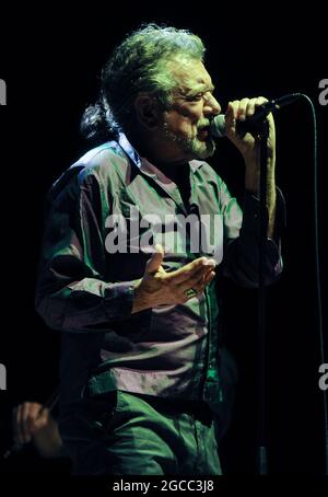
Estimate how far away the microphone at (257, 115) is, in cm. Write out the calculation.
Edge pixels: (210, 121), (301, 94)
True span across the line of sight ~ 27.7 cm
Span in pixels = sqrt((301 - 210)**2 + (121 - 94)**2) = 95 px
Focal length ~ 1850 px
Distance = focal length * true span / span in pixels = 1850 * 27.7 / 95 = 539.4 cm
